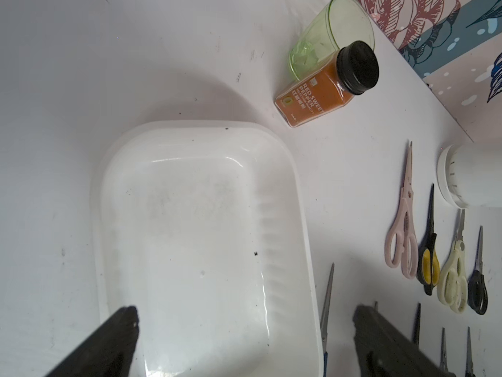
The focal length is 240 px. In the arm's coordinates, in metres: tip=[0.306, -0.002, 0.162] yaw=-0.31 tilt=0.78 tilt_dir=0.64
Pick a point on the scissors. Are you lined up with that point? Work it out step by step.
Scissors: pixel (402, 228)
Where the gripper would land if lowered vertically: (166, 258)
Gap right in the image: about 0.358 m
Gap up in the image: about 0.015 m
Image right, in the arm's axes = (cos(yaw), sin(yaw)) = (cos(-0.31), sin(-0.31)) = (0.952, -0.305)
Image up, in the arm's axes = (-sin(yaw), cos(yaw)) = (0.305, 0.952)
Move = gap right * image right + gap up * image up = 0.358 * (0.952, -0.305) + 0.015 * (0.305, 0.952) = (0.345, -0.095) m
Target = tip + move = (0.306, -0.002) + (0.345, -0.095) = (0.651, -0.097) m
Length of the move = sqrt(0.345^2 + (-0.095)^2) = 0.358 m
Lined up (within 0.02 m)? 0.358 >= 0.02, so no
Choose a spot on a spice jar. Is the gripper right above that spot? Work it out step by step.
Spice jar: pixel (349, 74)
Where the gripper would land if lowered vertically: (166, 258)
Gap right in the image: about 0.130 m
Gap up in the image: about 0.152 m
Image right, in the arm's axes = (cos(yaw), sin(yaw)) = (cos(-0.31), sin(-0.31)) = (0.952, -0.305)
Image up, in the arm's axes = (-sin(yaw), cos(yaw)) = (0.305, 0.952)
Move = gap right * image right + gap up * image up = 0.130 * (0.952, -0.305) + 0.152 * (0.305, 0.952) = (0.170, 0.105) m
Target = tip + move = (0.306, -0.002) + (0.170, 0.105) = (0.476, 0.103) m
Length of the move = sqrt(0.170^2 + 0.105^2) = 0.200 m
Lined up (within 0.02 m)? 0.200 >= 0.02, so no
